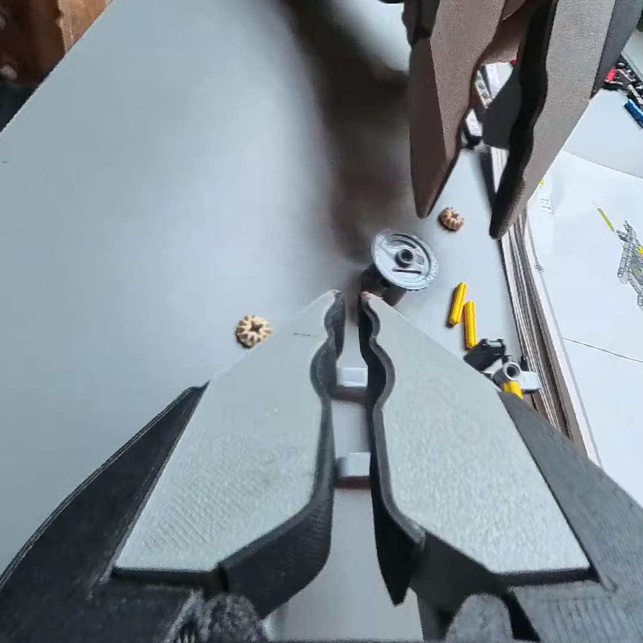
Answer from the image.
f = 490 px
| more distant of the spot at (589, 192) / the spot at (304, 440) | the spot at (589, 192) |
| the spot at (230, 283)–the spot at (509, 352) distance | 0.128 metres |
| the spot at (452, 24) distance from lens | 0.182 metres |
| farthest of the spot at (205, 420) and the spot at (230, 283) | the spot at (230, 283) |
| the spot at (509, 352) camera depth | 0.220 metres |
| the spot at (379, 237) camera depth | 0.196 metres |
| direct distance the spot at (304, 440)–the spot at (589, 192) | 0.286 metres |
